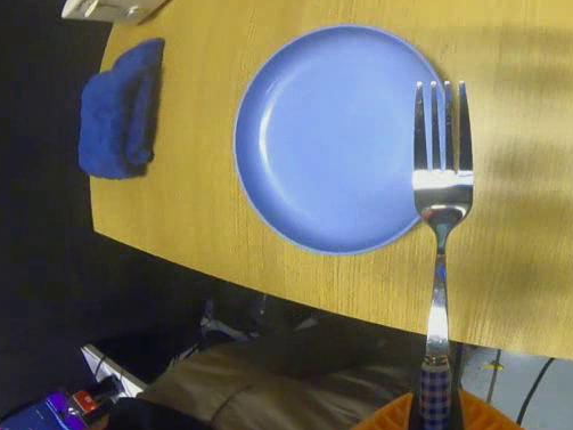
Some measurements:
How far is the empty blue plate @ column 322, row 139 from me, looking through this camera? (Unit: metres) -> 0.327 metres.
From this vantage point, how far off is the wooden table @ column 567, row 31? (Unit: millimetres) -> 194 millimetres.
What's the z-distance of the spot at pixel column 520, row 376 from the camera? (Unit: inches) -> 36.2 inches.
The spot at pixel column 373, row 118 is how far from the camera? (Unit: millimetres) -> 296 millimetres.
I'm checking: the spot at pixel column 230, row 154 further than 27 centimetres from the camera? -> Yes.
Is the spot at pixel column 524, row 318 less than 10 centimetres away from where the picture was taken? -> No.
